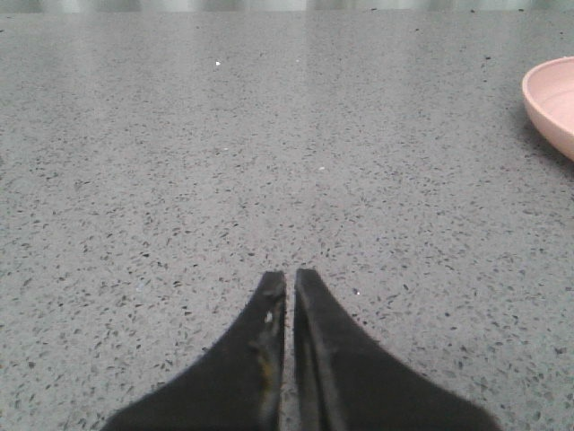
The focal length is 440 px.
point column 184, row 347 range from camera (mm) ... 157
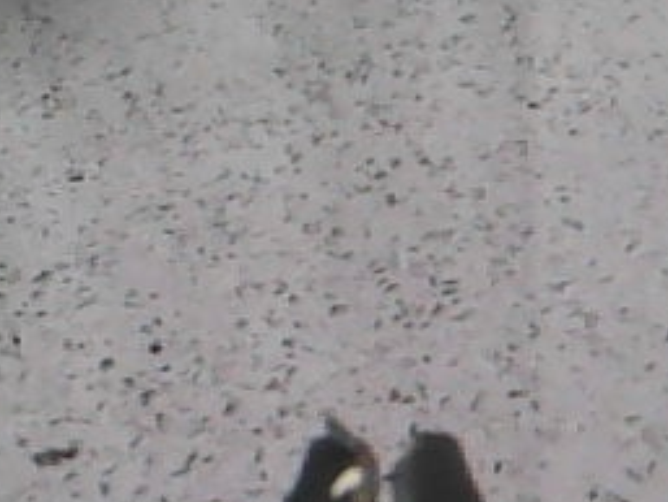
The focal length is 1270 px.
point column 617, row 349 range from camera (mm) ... 181
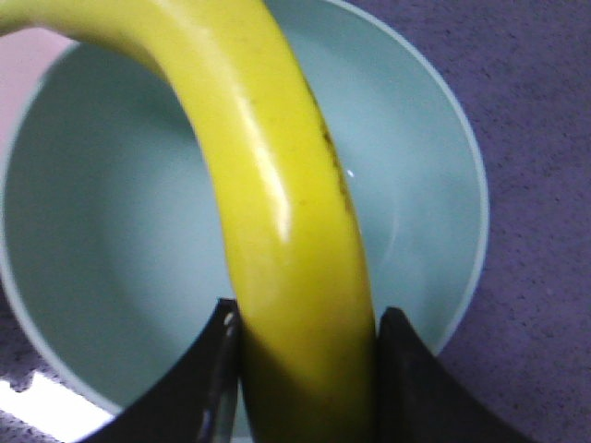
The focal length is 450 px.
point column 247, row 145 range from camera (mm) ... 94
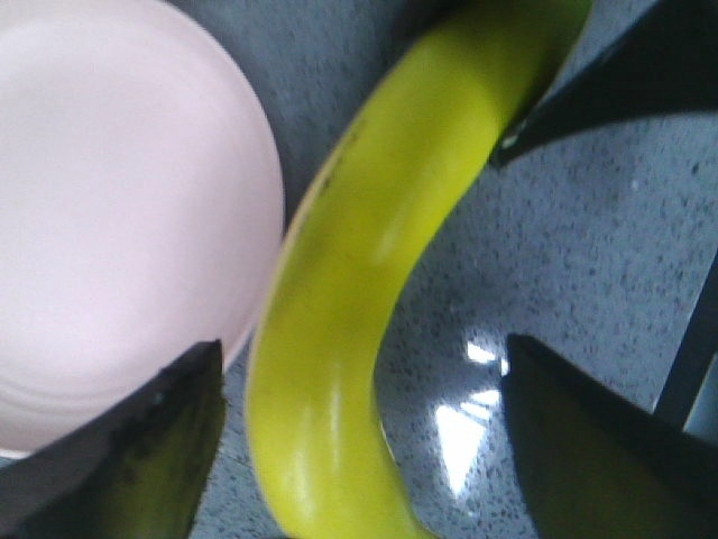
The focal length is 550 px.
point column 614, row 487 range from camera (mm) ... 77
